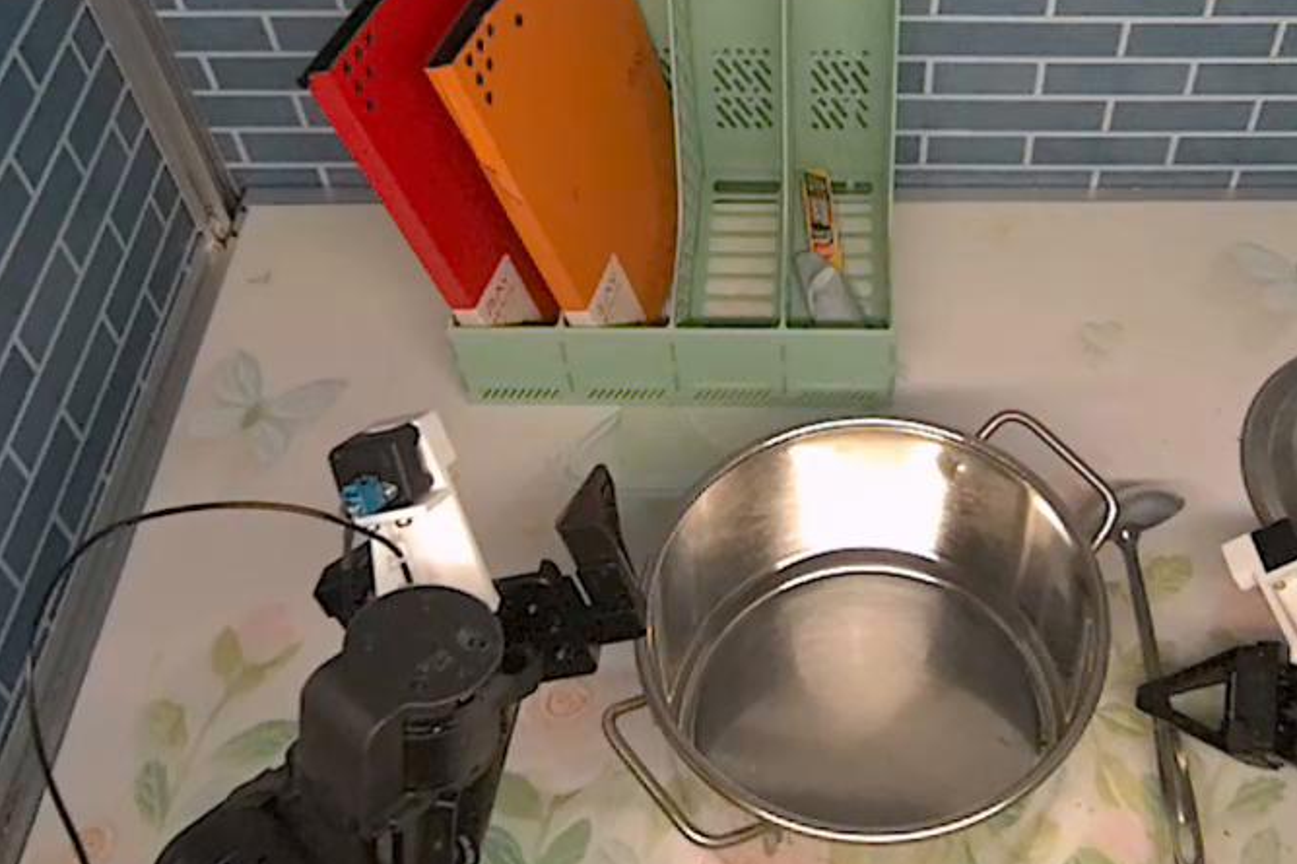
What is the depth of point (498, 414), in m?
1.08
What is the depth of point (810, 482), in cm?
78.9
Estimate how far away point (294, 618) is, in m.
0.98
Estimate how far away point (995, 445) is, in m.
0.87
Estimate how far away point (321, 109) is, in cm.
88.7
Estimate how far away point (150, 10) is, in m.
1.10
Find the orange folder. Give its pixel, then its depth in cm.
(558, 82), 90.9 cm
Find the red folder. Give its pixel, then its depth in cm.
(375, 70), 90.6 cm
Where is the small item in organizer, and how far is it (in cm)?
(831, 290), 114.7 cm
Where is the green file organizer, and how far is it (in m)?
(785, 35), 1.125 m
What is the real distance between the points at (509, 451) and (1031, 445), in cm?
42.0
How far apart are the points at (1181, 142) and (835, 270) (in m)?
0.32
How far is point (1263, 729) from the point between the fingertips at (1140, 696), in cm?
10.8
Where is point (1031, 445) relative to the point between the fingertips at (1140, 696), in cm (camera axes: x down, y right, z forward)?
-16.3, -7.5, -4.6
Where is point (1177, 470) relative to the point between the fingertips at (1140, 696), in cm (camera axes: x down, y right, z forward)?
-12.8, 5.8, 14.6
